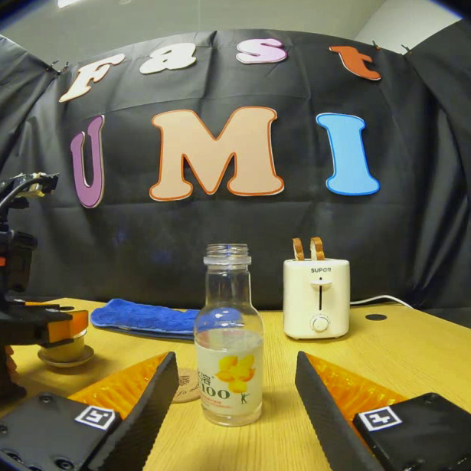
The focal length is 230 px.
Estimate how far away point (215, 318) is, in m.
0.178
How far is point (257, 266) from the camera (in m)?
0.622
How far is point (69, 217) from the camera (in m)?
0.590
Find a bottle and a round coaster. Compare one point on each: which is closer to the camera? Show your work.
Bottle: at (229, 330), depth ≈ 17.2 cm
Round coaster: at (188, 389), depth ≈ 23.8 cm
Comparison: 17.2 < 23.8
Closer to the camera: bottle
